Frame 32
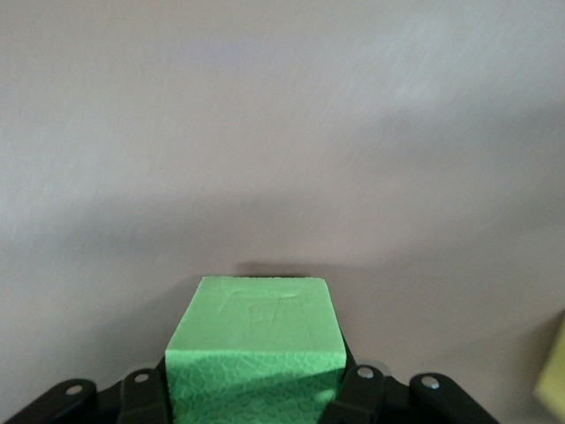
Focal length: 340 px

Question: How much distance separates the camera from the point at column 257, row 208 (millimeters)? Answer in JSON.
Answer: {"estimate_mm": 185}

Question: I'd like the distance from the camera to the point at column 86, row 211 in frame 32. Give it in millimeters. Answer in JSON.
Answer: {"estimate_mm": 184}

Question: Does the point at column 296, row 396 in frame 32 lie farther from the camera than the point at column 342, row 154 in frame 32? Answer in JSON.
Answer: {"estimate": false}

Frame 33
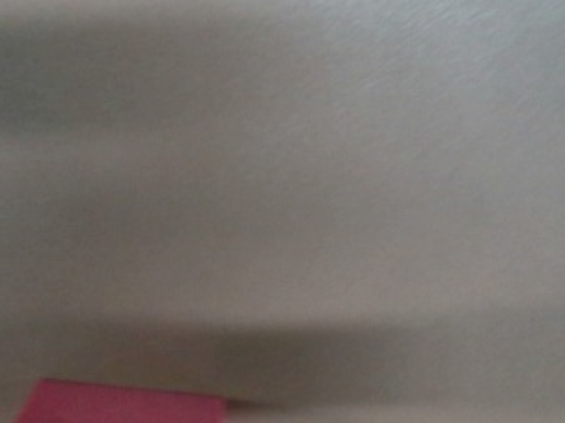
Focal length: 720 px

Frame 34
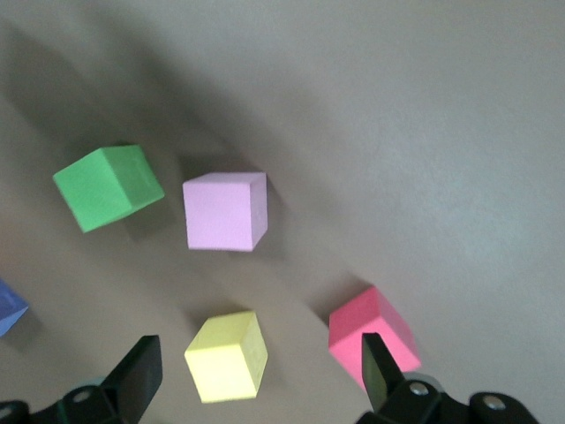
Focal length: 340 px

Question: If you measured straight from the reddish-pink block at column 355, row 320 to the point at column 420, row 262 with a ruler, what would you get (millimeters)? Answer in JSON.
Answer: {"estimate_mm": 88}

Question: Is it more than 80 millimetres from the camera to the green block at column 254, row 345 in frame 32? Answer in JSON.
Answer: {"estimate": true}

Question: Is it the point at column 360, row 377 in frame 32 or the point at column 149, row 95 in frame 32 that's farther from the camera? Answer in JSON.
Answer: {"estimate": "point at column 149, row 95 in frame 32"}

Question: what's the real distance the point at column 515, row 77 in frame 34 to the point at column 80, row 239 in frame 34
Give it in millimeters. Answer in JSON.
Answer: {"estimate_mm": 471}

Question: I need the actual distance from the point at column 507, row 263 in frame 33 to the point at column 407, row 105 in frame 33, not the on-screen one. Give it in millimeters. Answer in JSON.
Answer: {"estimate_mm": 56}

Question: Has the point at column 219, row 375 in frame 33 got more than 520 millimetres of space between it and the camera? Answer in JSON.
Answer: {"estimate": false}

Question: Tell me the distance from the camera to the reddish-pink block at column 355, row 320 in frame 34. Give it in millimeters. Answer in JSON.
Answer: {"estimate_mm": 320}

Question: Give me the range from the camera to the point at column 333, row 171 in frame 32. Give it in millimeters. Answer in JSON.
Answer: {"estimate_mm": 182}

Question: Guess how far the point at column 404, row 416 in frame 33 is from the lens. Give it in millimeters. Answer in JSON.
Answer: {"estimate_mm": 227}

